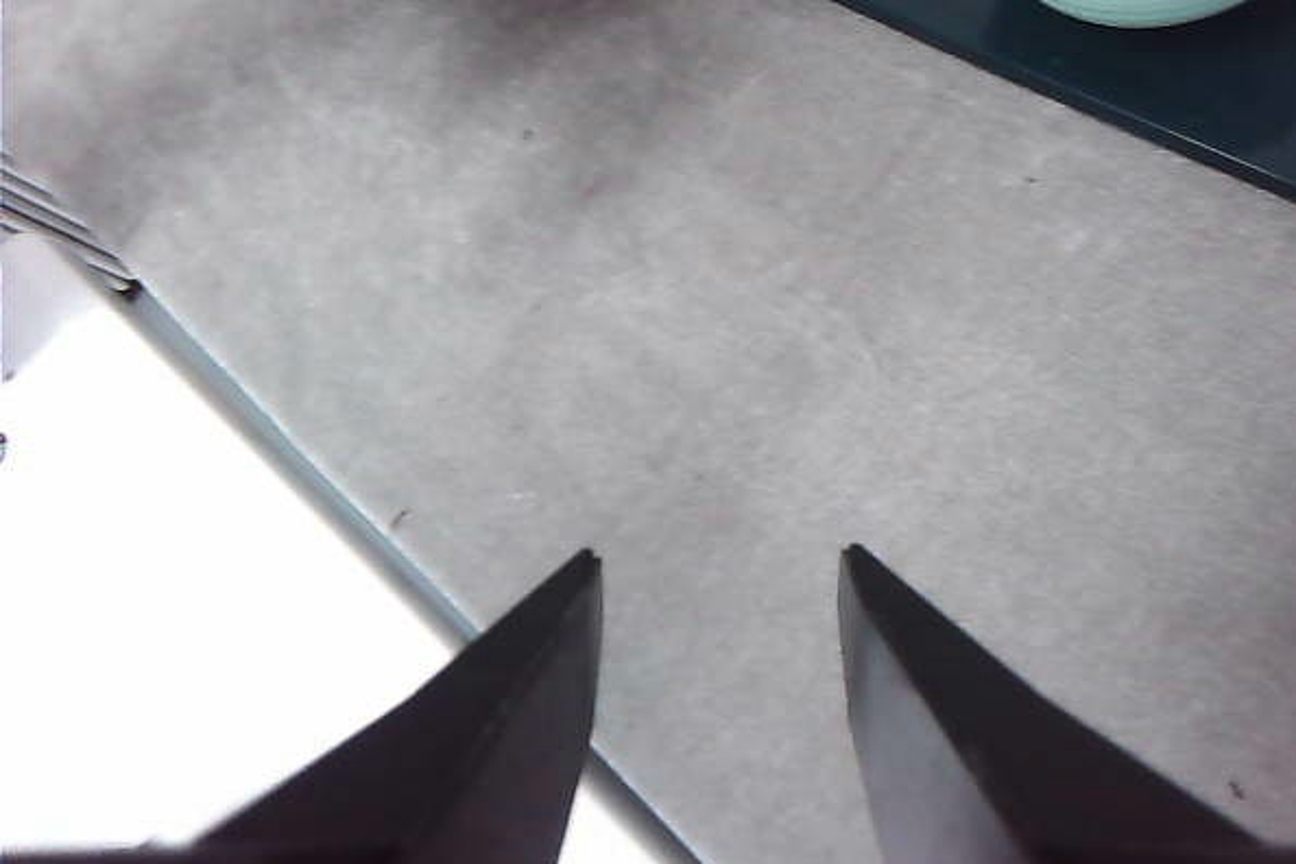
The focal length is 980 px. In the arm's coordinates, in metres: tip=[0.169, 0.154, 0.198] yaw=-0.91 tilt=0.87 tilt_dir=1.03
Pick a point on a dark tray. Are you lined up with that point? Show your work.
Dark tray: at (1273, 88)
Spot straight below the gripper: (963, 698)
Offset right in the picture ≈ 0.108 m
Offset up in the picture ≈ 0.170 m
Picture right, in the arm's axes = (cos(yaw), sin(yaw)) = (cos(-0.91), sin(-0.91)) = (0.614, -0.790)
Picture up, in the arm's axes = (-sin(yaw), cos(yaw)) = (0.790, 0.614)
Move = offset right · picture right + offset up · picture up = 0.108 · (0.614, -0.790) + 0.170 · (0.790, 0.614) = (0.201, 0.019) m
Target = tip + move = (0.169, 0.154) + (0.201, 0.019) = (0.370, 0.173) m
Distance to move = √(0.201² + 0.019²) = 0.202 m
Lined up (within 0.02 m)? 0.202 ≥ 0.02, so no
